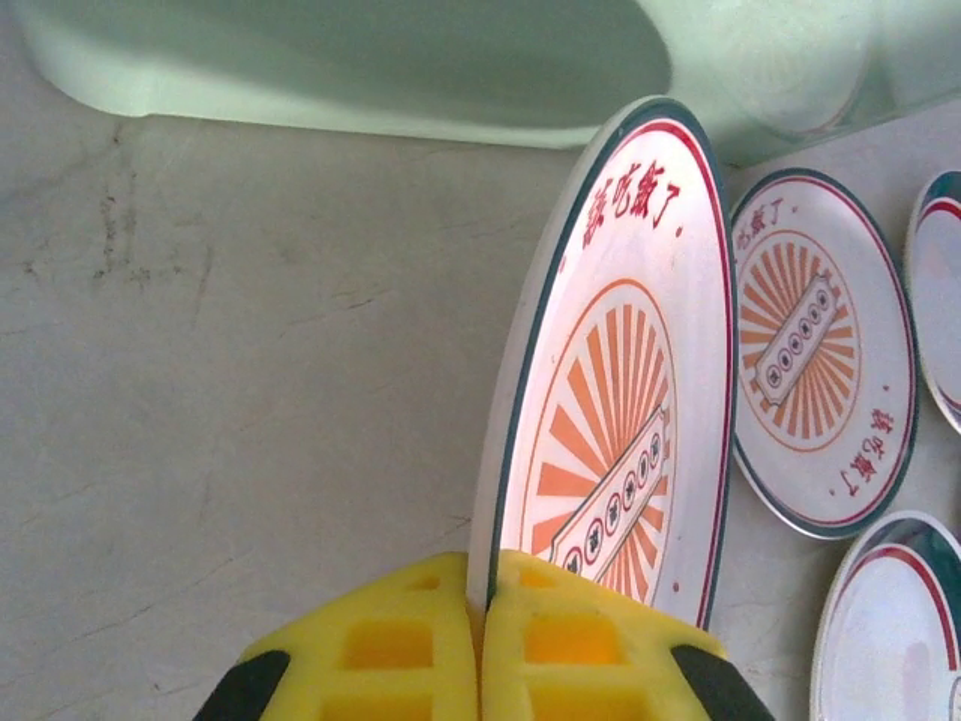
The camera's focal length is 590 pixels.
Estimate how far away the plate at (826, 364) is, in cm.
29.5
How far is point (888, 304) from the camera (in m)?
0.338
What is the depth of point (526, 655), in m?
0.064
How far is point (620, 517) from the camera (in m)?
0.154
